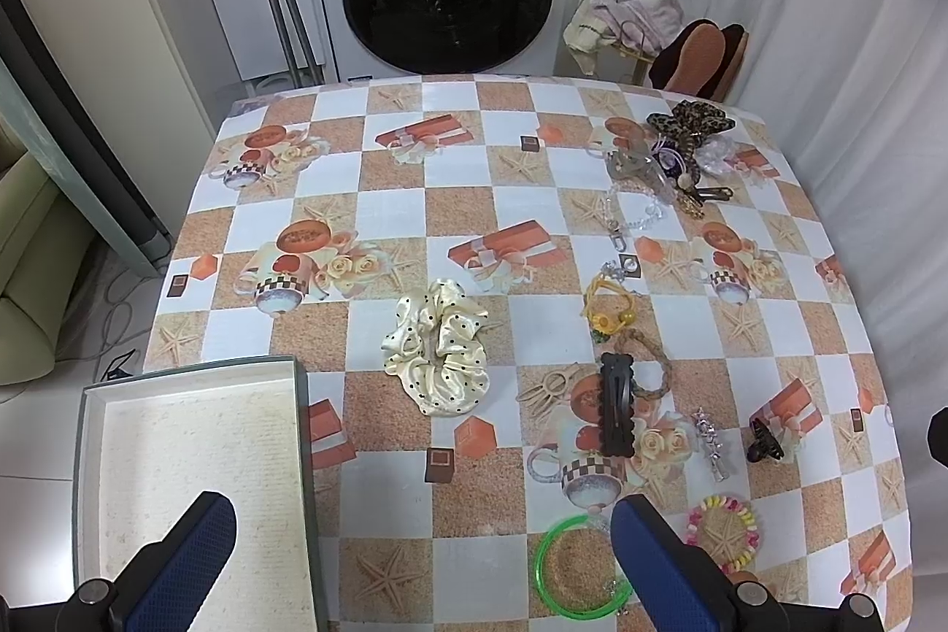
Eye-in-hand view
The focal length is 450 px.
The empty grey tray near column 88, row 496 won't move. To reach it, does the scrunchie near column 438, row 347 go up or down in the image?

down

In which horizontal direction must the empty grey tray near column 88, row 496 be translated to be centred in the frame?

right

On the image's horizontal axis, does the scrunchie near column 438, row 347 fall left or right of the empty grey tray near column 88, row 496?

right

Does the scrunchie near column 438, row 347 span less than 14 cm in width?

yes

